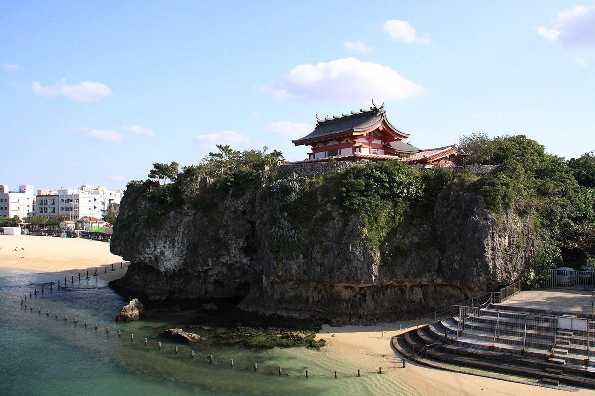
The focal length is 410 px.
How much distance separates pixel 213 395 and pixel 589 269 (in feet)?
92.2

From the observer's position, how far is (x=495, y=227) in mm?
29219

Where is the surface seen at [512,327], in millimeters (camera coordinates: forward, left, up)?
(23922, -12576, -7630)

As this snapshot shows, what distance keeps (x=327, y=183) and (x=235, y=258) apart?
38.7 ft

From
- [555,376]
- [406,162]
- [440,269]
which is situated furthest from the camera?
[406,162]

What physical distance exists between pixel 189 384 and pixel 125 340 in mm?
9452

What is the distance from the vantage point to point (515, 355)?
2216cm

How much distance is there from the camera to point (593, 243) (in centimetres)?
3253

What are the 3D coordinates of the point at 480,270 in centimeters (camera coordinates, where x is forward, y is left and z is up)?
(2881, -1295, -512)

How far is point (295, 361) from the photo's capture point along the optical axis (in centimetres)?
2475

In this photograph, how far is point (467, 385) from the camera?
2067 cm

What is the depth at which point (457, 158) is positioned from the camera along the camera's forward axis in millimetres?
41969

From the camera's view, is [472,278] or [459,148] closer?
[472,278]

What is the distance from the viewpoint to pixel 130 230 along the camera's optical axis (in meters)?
45.1

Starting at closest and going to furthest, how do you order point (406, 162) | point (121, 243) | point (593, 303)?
point (593, 303)
point (406, 162)
point (121, 243)

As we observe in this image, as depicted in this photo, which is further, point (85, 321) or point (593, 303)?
point (85, 321)

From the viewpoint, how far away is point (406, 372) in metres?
22.6

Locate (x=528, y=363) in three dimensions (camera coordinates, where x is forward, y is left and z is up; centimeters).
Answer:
(2153, -1218, -876)

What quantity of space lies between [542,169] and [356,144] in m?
16.9

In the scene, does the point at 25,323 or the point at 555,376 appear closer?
the point at 555,376

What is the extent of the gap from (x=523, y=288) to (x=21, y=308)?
43.5 m

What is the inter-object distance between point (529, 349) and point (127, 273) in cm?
4406

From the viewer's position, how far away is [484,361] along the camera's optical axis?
22.3 m
